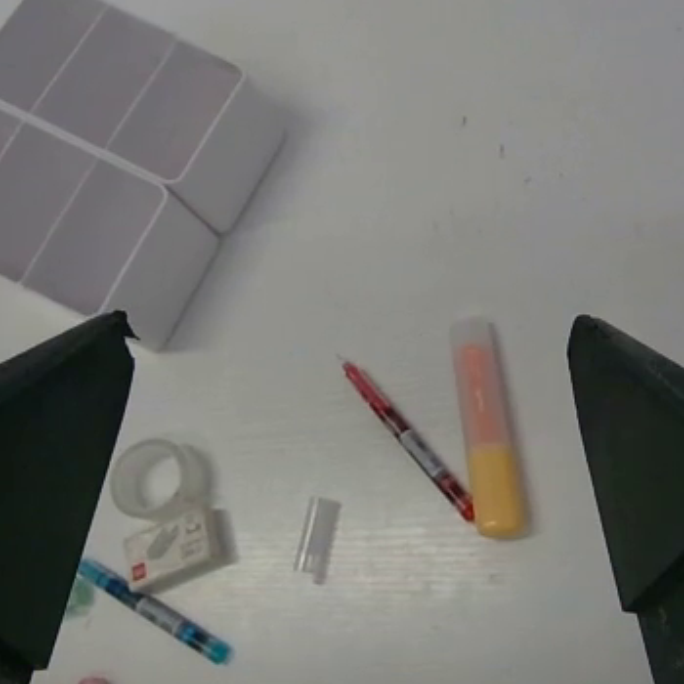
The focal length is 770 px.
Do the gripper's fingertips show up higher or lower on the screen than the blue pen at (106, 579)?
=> In the photo, the gripper's fingertips appear higher than the blue pen at (106, 579).
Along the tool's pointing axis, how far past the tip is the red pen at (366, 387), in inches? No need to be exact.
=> 5 in along the approach axis.
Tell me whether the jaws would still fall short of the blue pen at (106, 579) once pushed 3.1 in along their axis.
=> No
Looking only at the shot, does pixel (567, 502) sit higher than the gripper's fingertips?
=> No.
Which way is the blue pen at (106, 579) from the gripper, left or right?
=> Left!
